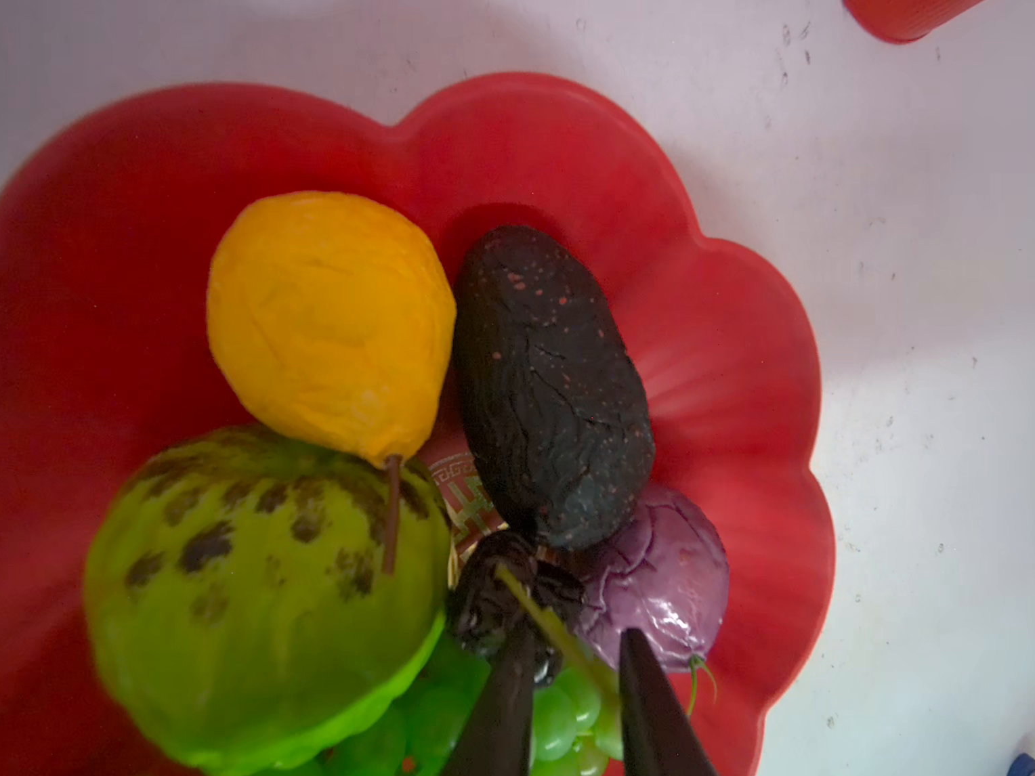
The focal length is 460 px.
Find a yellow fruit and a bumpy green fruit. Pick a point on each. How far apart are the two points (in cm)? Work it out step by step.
Yellow fruit: pixel (330, 300), depth: about 9.0 cm
Bumpy green fruit: pixel (257, 636), depth: about 8.0 cm
Offset in the image plane: about 5.8 cm
Depth offset = 9.0 - 8.0 = 1.0 cm
Straight-line distance = sqrt(offset in the image plane^2 + depth offset^2) = sqrt(5.8^2 + 1.0^2) = 5.9 cm
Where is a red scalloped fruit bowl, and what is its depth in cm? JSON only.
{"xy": [95, 382], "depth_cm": 9.9}
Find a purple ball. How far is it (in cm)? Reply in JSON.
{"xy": [655, 577], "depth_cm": 14.1}
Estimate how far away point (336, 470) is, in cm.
9.9
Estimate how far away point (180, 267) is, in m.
0.102
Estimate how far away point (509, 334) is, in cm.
11.7
